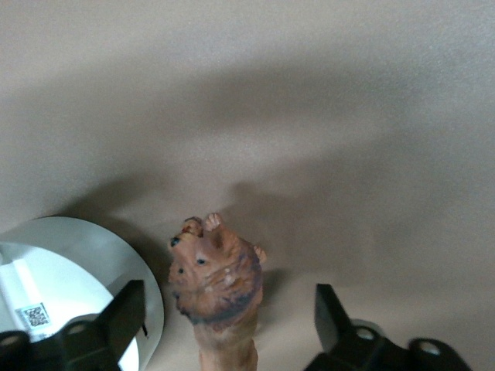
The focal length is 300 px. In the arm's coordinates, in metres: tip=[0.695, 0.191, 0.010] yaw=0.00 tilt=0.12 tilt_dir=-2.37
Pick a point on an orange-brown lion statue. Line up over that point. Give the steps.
Orange-brown lion statue: at (216, 271)
Spot straight below the gripper: (231, 302)
Gap right in the picture ≈ 0.004 m
Gap up in the picture ≈ 0.043 m
Picture right, in the arm's axes = (cos(yaw), sin(yaw)) = (cos(0.00), sin(0.00)) = (1.000, 0.000)
Picture up, in the arm's axes = (-sin(yaw), cos(yaw)) = (0.000, 1.000)
Move = gap right · picture right + gap up · picture up = 0.004 · (1.000, 0.000) + 0.043 · (0.000, 1.000) = (0.004, 0.043) m
Target = tip + move = (0.695, 0.191) + (0.004, 0.043) = (0.699, 0.234) m
Length of the move = √(0.004² + 0.043²) = 0.043 m
Lined up already (within 0.02 m)? 0.043 ≥ 0.02, so no
